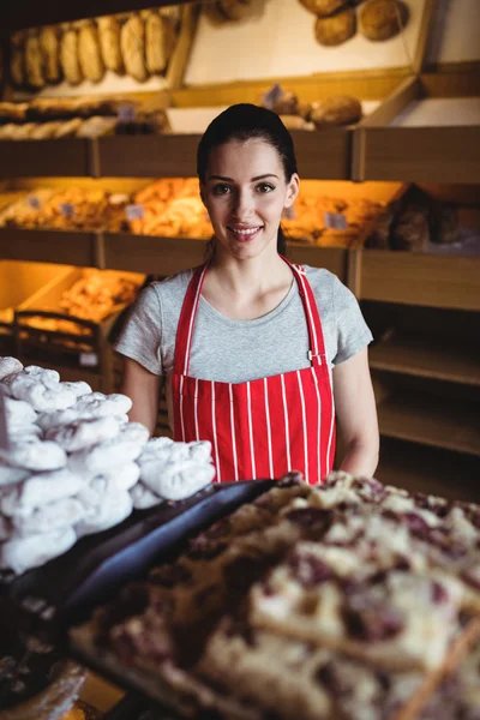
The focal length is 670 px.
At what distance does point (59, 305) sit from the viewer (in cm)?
432

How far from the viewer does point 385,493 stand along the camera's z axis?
1003mm

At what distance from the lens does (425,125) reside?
3.09m

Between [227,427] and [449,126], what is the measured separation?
1806mm

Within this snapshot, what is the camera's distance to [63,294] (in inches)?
171

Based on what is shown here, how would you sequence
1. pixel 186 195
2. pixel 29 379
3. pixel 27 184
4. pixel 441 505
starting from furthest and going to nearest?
pixel 27 184 → pixel 186 195 → pixel 29 379 → pixel 441 505

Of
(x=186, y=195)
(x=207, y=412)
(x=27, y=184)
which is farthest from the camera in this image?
(x=27, y=184)

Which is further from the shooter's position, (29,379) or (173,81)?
(173,81)

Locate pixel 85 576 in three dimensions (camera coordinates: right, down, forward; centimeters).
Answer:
(-20, 28, 85)

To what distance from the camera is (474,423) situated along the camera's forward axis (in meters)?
3.24

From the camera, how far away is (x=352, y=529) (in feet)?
2.70

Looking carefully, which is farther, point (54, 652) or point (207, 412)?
point (207, 412)

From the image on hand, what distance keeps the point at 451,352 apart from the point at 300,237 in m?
0.94

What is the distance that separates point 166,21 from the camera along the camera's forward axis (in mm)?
4199

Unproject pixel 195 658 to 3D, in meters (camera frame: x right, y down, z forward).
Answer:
(-0.05, 0.31, 0.71)

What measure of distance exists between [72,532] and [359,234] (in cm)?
249

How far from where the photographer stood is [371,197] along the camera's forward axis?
3570 millimetres

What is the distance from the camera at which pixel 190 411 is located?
1.70 metres

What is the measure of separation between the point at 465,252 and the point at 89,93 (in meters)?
3.16

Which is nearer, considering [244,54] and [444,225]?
[444,225]

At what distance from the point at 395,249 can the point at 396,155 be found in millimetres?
412

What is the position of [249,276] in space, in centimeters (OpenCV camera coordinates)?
(2, -21, 173)

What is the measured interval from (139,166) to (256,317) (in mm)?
2237
